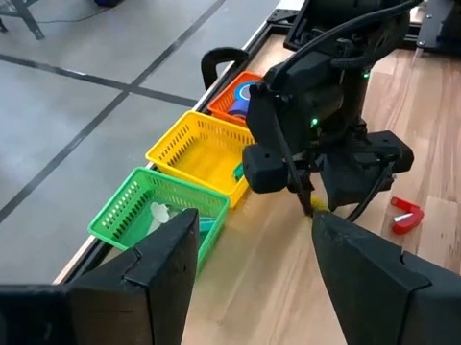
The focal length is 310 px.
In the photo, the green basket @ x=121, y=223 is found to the left of the gripper.
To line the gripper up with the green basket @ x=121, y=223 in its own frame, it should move 159 millimetres left and 155 millimetres down.
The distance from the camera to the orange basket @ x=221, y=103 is 515 millimetres.
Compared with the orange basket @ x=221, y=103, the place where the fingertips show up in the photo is lower.
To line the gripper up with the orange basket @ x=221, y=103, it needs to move 24 millimetres left.
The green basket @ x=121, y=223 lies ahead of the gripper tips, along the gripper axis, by 284 millimetres.
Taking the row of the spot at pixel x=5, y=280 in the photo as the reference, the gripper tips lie above it.
